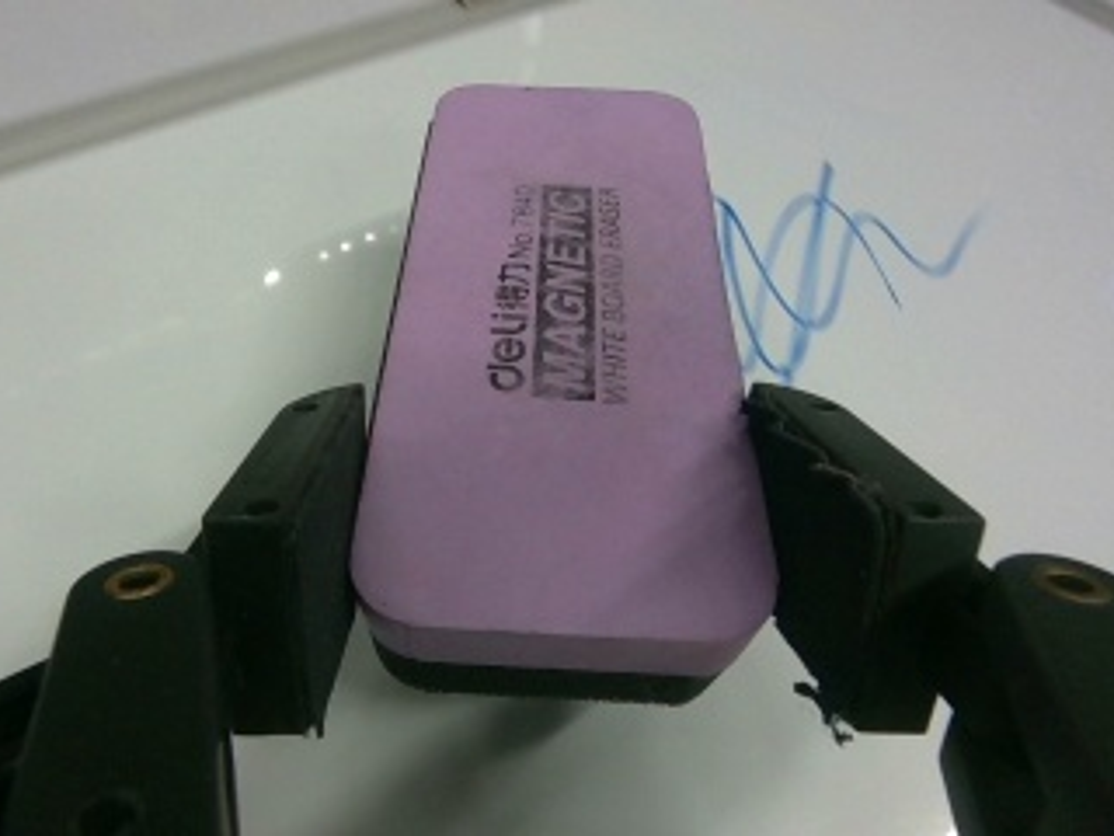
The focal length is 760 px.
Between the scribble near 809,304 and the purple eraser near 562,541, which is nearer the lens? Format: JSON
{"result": "purple eraser"}
